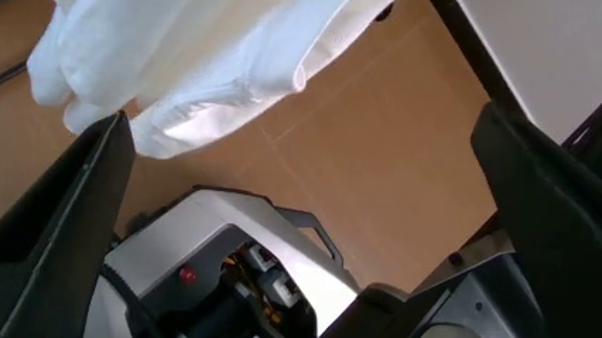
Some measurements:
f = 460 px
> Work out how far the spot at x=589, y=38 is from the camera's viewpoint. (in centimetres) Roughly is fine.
137 cm
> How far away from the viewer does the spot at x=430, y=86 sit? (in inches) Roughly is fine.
64 in
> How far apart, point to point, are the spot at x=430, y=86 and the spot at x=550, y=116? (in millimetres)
405 mm
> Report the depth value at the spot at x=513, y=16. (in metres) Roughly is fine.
1.49 m
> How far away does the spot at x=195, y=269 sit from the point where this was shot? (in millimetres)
932 mm
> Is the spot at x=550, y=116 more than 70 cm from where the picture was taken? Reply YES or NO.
YES
